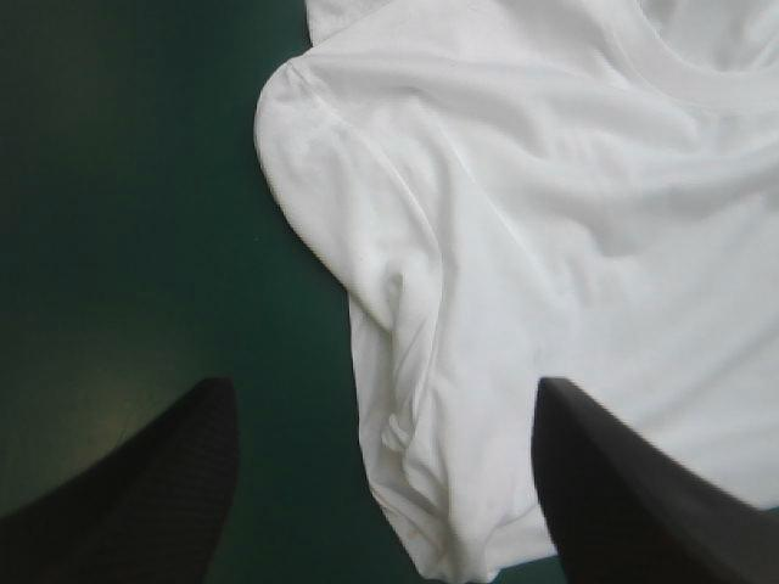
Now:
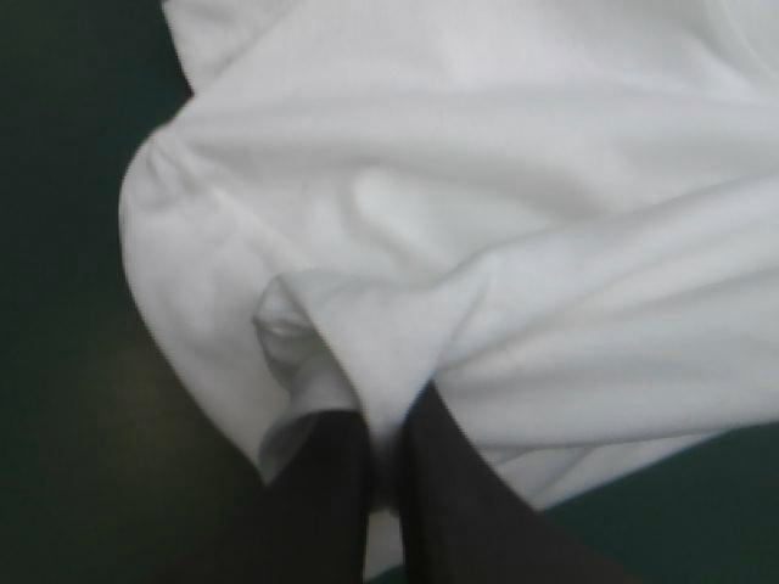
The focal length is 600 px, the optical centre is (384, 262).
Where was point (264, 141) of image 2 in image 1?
[353, 68]
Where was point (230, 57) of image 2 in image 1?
[335, 25]
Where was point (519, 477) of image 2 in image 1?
[489, 277]
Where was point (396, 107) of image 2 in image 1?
[431, 60]
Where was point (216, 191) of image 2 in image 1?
[318, 97]
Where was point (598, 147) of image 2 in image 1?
[548, 95]
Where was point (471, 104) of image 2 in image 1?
[475, 64]
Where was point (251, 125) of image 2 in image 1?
[346, 59]
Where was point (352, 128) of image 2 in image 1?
[405, 67]
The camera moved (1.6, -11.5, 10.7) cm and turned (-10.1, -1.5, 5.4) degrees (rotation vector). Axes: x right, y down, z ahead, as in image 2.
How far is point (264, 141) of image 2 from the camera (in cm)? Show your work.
Same point in image 1: (353, 68)
Lens distortion: small
Corrected for the turn = (353, 68) rotated by (10.1, 1.5, -5.4) degrees = (342, -53)
Disparity in y = -53 - 141 = -194 px
Pixels from centre = -53 - 262 = -315 px
Depth = (focal length * move down - pixels from centre * move ahead) / disparity = (600 * (-11.5) - (-315) * 10.7) / (-194) = (-6900 - (-3370.5)) / (-194) = -3529.5 / (-194) = 18.2 cm
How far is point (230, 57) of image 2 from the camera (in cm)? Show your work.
Same point in image 1: (335, 25)
Lens distortion: small
Corrected for the turn = (335, 25) rotated by (10.1, 1.5, -5.4) degrees = (318, -101)
Disparity in y = -101 - 57 = -158 px
Pixels from centre = -101 - 262 = -363 px
Depth = (focal length * move down - pixels from centre * move ahead) / disparity = (600 * (-11.5) - (-363) * 10.7) / (-158) = (-6900 - (-3884.1)) / (-158) = -3015.9 / (-158) = 19.1 cm
